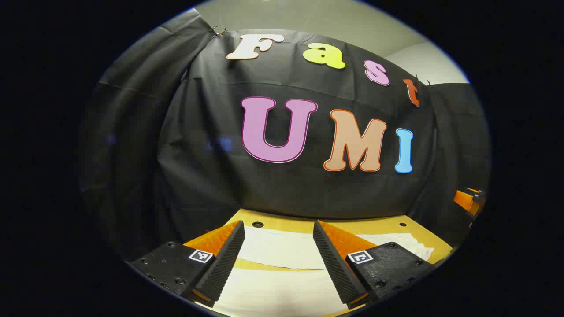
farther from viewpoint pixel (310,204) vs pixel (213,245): pixel (310,204)
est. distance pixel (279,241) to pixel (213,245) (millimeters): 421
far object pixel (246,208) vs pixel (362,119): pixel (246,208)
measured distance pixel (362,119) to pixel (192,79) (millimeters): 910
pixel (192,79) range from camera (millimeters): 538
